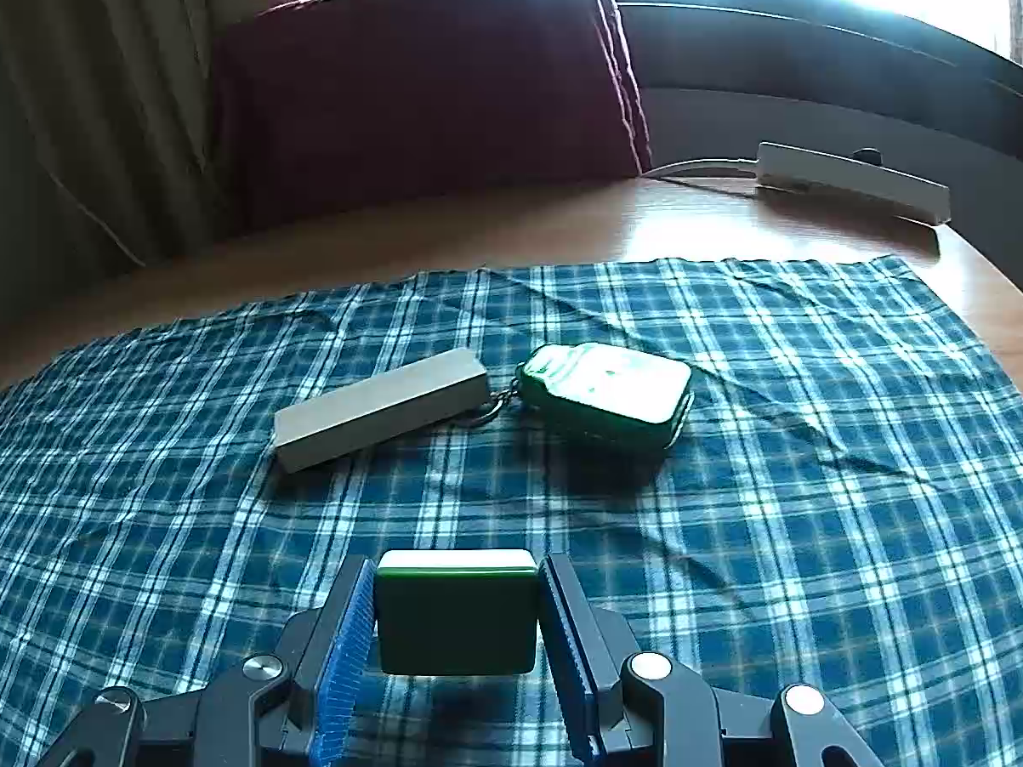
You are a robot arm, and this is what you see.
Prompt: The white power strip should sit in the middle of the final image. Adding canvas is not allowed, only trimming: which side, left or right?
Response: left

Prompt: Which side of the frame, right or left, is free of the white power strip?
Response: left

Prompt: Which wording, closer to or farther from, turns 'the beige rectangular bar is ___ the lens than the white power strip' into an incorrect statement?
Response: farther from

